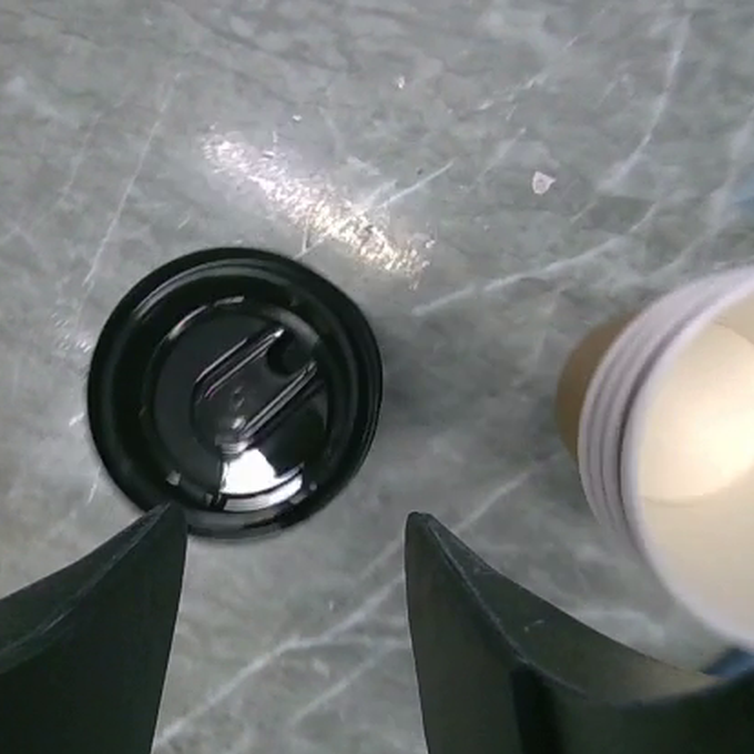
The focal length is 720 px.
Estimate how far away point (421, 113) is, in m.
0.265
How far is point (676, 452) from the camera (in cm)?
23.2
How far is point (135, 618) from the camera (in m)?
0.111
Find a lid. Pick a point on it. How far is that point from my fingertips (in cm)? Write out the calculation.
Where the fingertips would meet: at (293, 526), depth ≈ 14.9 cm
Lid: at (237, 365), depth ≈ 23.1 cm
Forward = object depth - fingertip depth = 23.1 - 14.9 = 8.2 cm
Right of the fingertips ≈ -2.1 cm
Down from the fingertips ≈ -4.2 cm
Total distance = √(forward² + right² + down²) = √(8.2² + (-2.1)² + (-4.2)²) = 9.4 cm
